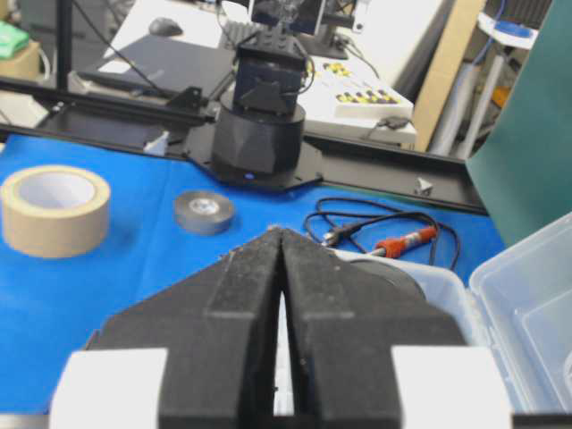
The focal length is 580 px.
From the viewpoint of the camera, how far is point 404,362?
8.2 centimetres

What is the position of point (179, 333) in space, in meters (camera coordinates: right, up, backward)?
(-0.015, -0.016, -0.086)

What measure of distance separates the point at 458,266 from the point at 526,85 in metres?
0.281

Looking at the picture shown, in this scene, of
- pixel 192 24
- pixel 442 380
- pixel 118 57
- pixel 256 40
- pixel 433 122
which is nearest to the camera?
pixel 442 380

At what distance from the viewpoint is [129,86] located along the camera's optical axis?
1.055 metres

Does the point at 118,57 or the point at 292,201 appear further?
the point at 118,57

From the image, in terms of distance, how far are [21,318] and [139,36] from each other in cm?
98.7

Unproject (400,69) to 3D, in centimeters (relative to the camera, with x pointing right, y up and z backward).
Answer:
(45.9, 59.5, -225.0)

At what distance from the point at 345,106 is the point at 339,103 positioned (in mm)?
15

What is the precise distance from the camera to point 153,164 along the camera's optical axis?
0.796 meters

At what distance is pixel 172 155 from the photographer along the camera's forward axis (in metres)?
0.826

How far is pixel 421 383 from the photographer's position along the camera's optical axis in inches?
3.13

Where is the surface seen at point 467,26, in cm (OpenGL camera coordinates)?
(73.4, 77.7, -229.5)

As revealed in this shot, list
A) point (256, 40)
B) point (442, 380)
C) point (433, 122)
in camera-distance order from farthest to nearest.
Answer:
point (433, 122) → point (256, 40) → point (442, 380)

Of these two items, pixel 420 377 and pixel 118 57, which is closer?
pixel 420 377

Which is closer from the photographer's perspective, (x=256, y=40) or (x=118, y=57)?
(x=256, y=40)

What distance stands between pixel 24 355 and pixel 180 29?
113.2 cm

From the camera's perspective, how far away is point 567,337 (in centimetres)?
53.8

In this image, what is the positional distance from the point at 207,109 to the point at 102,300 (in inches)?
20.32

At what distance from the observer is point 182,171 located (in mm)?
796

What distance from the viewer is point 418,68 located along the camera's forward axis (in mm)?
2324

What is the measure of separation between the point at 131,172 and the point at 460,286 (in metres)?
0.444

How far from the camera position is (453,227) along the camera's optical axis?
803mm
